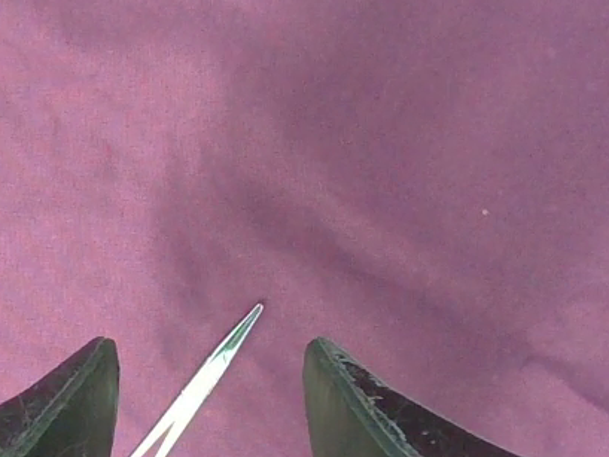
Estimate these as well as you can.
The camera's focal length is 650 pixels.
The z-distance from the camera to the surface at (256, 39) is 22.9 centimetres.
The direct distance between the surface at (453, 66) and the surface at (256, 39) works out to 6.8 centimetres.
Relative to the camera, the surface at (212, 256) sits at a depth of 23.1 centimetres.
